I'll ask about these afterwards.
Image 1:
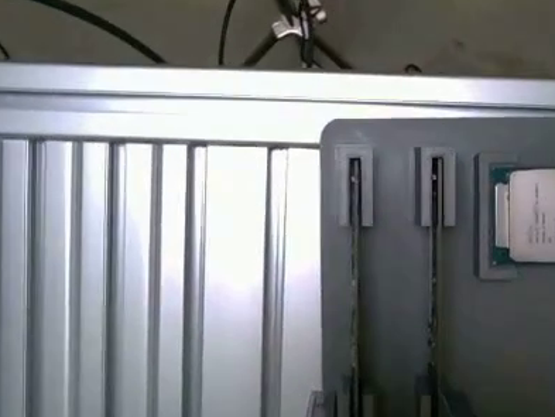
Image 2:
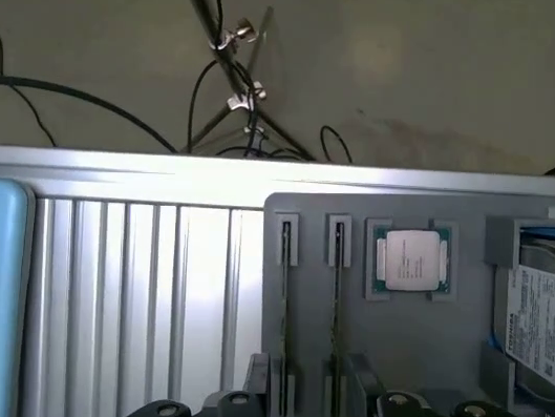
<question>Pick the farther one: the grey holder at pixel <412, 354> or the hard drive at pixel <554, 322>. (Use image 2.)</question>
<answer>That's the grey holder.</answer>
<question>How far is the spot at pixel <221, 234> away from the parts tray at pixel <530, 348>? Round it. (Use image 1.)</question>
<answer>Roughly 16 cm in a straight line.</answer>
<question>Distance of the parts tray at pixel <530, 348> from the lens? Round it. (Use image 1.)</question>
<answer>Close to 25 cm.</answer>
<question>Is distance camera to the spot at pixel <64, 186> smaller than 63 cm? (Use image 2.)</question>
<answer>yes</answer>
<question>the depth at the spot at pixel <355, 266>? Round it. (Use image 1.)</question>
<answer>Approximately 25 cm.</answer>
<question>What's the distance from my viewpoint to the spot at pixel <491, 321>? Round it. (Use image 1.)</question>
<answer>I'd estimate 26 cm.</answer>
